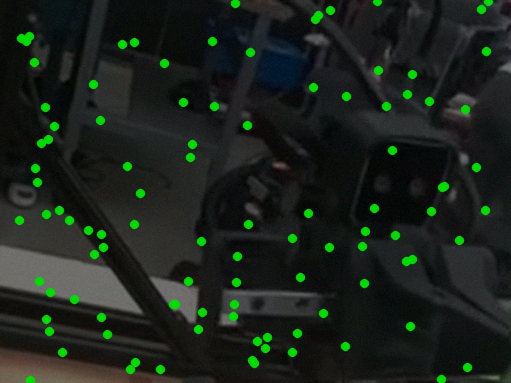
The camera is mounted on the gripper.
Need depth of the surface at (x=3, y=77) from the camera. 56.7 cm.
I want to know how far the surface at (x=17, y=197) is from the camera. Somewhere near 267.6 cm.
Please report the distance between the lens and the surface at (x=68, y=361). Roughly 67.1 cm from the viewpoint.
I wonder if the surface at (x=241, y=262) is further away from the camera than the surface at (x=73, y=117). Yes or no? No
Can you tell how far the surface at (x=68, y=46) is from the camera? Estimated at 269.8 cm.
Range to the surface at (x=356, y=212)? Maybe 33.9 cm.
